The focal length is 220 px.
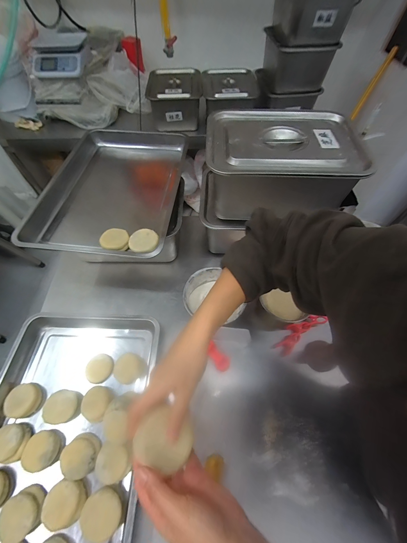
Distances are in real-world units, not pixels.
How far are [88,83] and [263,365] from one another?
1358mm

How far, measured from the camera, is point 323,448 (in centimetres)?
44.8

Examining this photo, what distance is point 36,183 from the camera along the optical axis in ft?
4.520

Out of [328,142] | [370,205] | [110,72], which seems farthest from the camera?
[370,205]

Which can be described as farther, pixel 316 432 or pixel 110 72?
pixel 110 72

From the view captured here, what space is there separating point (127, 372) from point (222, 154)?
0.538 meters

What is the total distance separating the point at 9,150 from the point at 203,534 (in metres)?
1.657

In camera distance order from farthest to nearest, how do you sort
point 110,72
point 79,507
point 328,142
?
1. point 110,72
2. point 328,142
3. point 79,507

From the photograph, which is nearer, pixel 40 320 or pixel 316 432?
pixel 316 432

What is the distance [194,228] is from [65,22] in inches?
56.58

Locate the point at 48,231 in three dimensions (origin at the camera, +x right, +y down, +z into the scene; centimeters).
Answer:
(-39.6, -10.2, 55.8)

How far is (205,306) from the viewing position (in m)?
0.296

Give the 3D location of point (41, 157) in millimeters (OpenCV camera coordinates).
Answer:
(-1005, -711, 1357)

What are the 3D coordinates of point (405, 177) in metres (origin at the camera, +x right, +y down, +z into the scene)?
(1.172, -0.548, 1.267)

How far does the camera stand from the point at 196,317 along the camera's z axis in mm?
290

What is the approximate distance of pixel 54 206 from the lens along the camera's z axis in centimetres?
59.1

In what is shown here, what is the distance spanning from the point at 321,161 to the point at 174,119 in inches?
33.29

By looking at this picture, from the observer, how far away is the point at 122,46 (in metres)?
1.164

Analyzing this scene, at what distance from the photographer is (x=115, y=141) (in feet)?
2.379

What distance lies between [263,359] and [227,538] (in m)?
0.371

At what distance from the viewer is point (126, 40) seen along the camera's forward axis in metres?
1.194

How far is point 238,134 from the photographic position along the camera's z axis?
1.689ft

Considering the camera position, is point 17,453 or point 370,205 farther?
point 370,205
